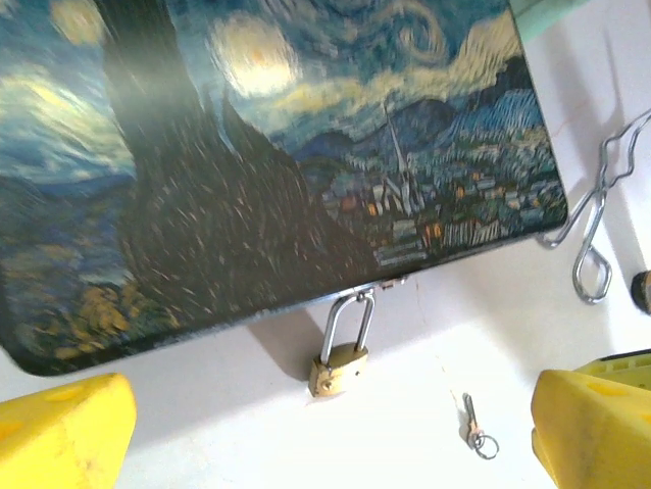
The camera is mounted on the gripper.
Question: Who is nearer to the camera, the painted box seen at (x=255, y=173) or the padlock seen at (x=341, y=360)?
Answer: The painted box.

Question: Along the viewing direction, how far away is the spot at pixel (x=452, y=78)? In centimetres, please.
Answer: ~18.4 cm.

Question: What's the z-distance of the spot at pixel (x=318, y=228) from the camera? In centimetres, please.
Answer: ~14.2 cm.

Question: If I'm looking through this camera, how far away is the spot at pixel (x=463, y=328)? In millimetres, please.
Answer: ~276 mm.

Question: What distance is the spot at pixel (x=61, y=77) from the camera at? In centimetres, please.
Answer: ~11.3 cm.

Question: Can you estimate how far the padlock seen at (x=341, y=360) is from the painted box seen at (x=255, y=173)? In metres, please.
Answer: ~0.114 m.

